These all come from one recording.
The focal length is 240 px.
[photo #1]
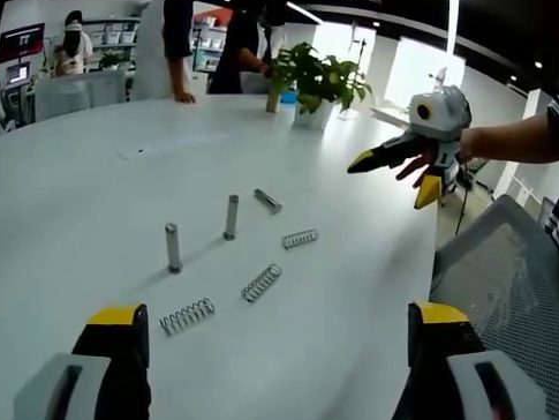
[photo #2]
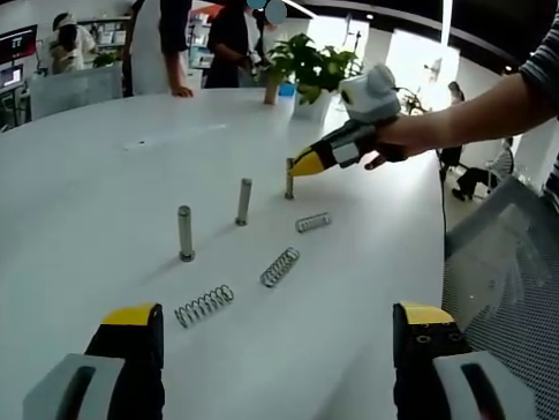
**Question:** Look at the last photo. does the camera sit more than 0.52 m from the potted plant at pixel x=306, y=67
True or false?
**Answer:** True

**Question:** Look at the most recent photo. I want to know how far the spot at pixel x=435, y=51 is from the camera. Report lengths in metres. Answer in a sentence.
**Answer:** The distance from the camera to the spot at pixel x=435, y=51 is 2.982 m.

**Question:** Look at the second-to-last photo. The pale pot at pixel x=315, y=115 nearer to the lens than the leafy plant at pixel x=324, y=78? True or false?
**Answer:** False

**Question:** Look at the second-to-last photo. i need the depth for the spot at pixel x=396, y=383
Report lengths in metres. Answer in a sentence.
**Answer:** The spot at pixel x=396, y=383 appears at a camera distance of 0.171 m.

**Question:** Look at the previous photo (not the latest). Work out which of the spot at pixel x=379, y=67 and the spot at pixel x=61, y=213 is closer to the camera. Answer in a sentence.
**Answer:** Between the spot at pixel x=379, y=67 and the spot at pixel x=61, y=213, the lens is nearest to the spot at pixel x=61, y=213.

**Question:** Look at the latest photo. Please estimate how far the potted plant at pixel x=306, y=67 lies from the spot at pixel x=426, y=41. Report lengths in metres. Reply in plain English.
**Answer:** Straight-line distance, the potted plant at pixel x=306, y=67 to the spot at pixel x=426, y=41: 4.279 m.

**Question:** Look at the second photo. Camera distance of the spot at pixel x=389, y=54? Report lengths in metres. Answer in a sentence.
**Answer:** The z-distance from the camera to the spot at pixel x=389, y=54 is 3.528 m.

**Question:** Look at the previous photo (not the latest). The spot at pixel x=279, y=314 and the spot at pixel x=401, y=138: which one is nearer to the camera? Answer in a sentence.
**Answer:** Of the spot at pixel x=279, y=314 and the spot at pixel x=401, y=138, the lower depth value goes to the spot at pixel x=279, y=314.

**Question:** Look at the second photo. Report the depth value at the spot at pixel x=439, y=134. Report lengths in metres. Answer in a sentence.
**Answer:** Relative to the camera, the spot at pixel x=439, y=134 sits at a depth of 0.284 m.

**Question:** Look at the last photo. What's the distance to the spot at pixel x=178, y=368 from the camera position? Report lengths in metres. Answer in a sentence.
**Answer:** In camera coordinates, the spot at pixel x=178, y=368 has a depth of 0.137 m.

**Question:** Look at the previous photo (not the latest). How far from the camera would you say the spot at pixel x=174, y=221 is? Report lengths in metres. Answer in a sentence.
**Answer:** In camera coordinates, the spot at pixel x=174, y=221 has a depth of 0.301 m.

